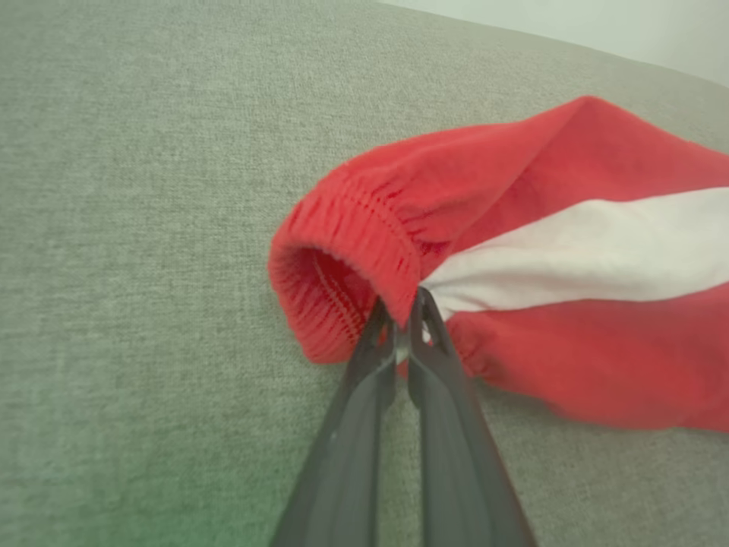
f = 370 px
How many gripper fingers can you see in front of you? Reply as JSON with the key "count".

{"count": 2}

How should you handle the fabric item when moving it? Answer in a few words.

Grip firmly and lift slowly

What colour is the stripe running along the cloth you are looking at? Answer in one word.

White

So how far away from us is the spot at pixel <93, 320> in this picture? Report lengths in cm.

10.5 cm

How far is the spot at <352, 227> away from the spot at pixel <414, 121>? Report lengths in cm.

12.5 cm

Q: distance between the spot at pixel <93, 320> and the spot at pixel <122, 438>? Report lengths in cm.

3.4 cm

camera to the spot at pixel <130, 393> distance pls
Report lengths in cm.

9.8 cm

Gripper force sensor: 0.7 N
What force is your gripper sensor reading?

My gripper force sensor reads 0.7 N.

